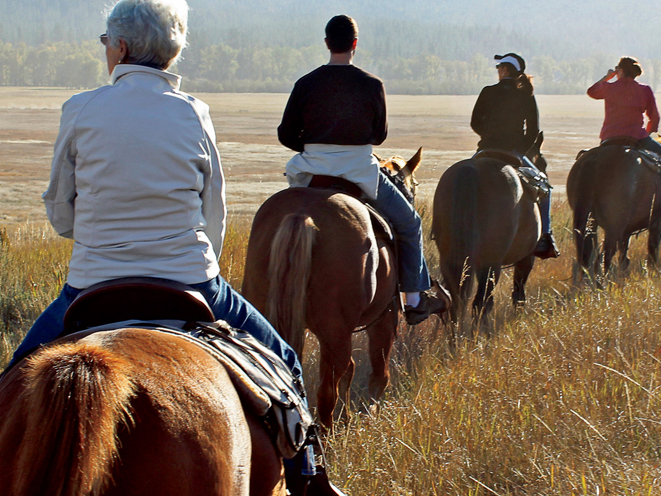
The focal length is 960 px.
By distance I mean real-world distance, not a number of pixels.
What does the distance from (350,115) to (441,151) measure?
1444 inches

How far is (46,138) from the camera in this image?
49.4 m

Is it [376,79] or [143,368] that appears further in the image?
[376,79]

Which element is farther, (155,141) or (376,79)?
(376,79)

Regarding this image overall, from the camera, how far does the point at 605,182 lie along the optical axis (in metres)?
10.8

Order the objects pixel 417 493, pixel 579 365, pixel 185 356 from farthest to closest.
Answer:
pixel 579 365
pixel 417 493
pixel 185 356

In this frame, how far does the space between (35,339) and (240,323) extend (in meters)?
0.71

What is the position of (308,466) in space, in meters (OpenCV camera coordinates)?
(-0.07, 0.73, 3.25)

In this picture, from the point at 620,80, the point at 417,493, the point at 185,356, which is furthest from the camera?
the point at 620,80

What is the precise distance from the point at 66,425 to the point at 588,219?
1067 centimetres

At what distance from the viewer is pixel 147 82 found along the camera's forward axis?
3.35 meters

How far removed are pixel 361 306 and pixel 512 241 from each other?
3724 millimetres

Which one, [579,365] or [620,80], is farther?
[620,80]

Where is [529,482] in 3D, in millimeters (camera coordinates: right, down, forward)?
(971, 1142, 4608)

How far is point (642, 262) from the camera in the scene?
12.0 metres

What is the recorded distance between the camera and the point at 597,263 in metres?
11.2

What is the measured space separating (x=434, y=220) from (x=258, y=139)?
4142 centimetres

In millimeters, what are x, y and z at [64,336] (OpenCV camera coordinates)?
(-775, 259, 2932)

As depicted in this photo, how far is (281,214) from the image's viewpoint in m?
6.14

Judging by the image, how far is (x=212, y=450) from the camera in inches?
94.7

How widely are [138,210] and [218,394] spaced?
0.99m

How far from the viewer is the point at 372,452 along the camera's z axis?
5198 mm

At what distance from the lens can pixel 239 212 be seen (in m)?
22.9
